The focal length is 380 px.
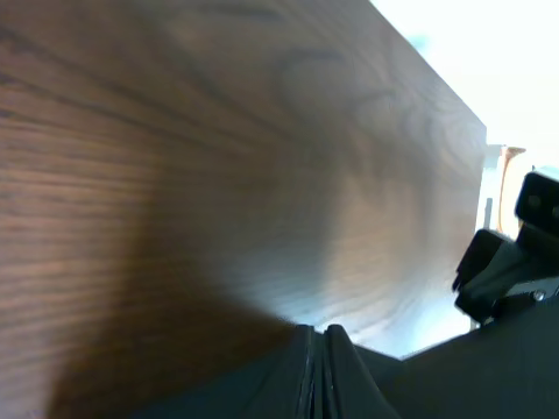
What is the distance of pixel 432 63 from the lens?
495 millimetres

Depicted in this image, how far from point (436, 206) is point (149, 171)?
1.649ft

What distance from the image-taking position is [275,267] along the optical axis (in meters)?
0.279

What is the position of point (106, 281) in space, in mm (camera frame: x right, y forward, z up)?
(-79, 182, -33)

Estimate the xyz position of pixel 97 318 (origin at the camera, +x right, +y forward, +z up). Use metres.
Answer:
(-0.083, 0.181, -0.050)

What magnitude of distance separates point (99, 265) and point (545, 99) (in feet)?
2.409

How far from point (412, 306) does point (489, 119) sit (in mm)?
443

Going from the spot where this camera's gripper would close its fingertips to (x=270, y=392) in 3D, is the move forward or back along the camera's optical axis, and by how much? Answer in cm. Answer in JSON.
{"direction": "back", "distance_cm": 3.4}

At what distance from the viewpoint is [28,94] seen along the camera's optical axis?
150 millimetres

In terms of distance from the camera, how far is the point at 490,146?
2.868ft

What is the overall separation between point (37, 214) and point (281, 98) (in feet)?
0.532

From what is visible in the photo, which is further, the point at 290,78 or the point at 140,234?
the point at 290,78

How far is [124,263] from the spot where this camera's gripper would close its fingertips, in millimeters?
124

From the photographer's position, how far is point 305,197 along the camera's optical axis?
300mm

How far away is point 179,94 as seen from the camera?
20.0 centimetres

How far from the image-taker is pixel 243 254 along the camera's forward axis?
0.252 meters

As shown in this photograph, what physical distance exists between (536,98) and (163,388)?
0.713 metres

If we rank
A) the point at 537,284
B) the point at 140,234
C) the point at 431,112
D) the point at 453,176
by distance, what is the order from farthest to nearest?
1. the point at 453,176
2. the point at 431,112
3. the point at 537,284
4. the point at 140,234

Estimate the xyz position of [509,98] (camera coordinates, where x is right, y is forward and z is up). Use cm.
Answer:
(40.5, 62.6, 19.6)

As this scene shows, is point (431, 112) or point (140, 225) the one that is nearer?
point (140, 225)

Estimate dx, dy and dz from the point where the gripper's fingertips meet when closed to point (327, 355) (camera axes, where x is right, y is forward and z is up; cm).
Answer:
(0.2, -1.8, 0.4)

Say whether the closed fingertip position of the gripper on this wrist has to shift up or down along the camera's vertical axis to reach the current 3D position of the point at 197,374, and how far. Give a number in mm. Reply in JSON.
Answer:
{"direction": "down", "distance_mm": 65}

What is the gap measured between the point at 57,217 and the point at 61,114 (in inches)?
1.63

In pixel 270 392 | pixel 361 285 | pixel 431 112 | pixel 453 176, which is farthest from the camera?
pixel 453 176

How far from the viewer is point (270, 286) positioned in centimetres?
27.8

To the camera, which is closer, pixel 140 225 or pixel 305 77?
pixel 140 225

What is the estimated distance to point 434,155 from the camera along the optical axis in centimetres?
54.8
